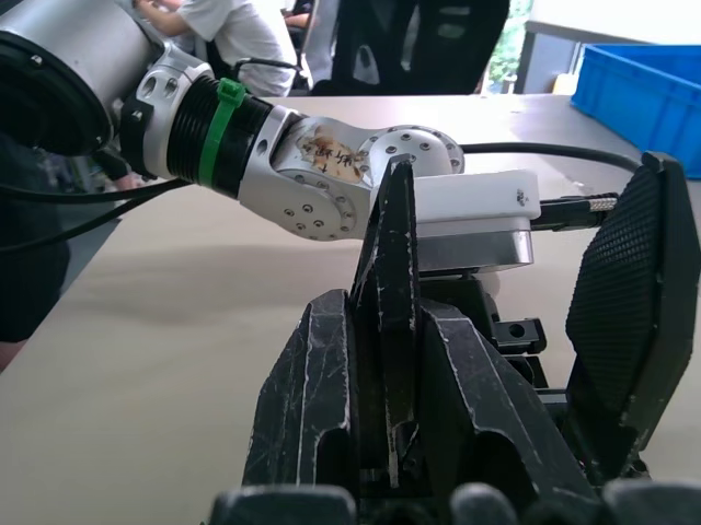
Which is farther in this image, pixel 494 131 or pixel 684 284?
pixel 494 131

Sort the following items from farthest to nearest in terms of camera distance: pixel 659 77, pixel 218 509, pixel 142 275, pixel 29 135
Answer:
pixel 659 77, pixel 142 275, pixel 29 135, pixel 218 509

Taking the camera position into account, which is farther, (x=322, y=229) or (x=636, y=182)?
(x=322, y=229)

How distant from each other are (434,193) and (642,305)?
51 millimetres

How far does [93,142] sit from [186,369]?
11.8 centimetres

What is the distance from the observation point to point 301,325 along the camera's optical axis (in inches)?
2.99

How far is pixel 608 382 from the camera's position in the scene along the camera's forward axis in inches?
3.54

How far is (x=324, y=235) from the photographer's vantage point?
235mm

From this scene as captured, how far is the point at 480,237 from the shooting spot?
10.9 cm

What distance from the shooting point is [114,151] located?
0.728ft

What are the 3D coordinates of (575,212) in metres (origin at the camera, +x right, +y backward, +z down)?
(0.065, -0.120, -0.014)

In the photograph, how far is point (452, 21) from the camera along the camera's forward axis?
4.173 feet

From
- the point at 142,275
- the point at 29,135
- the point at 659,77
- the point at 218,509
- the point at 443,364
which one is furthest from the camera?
the point at 659,77

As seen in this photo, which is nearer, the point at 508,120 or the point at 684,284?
the point at 684,284

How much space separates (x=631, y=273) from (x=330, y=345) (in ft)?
0.20

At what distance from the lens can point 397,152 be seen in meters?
0.20

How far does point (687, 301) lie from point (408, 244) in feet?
0.17

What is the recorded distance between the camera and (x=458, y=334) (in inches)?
2.88

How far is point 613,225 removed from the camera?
0.09m

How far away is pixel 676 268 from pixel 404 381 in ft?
0.18

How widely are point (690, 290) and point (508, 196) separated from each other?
42 millimetres

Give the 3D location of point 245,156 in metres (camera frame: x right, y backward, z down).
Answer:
(-0.050, -0.212, -0.051)

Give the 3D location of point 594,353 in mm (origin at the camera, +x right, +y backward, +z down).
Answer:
(55, -95, 21)
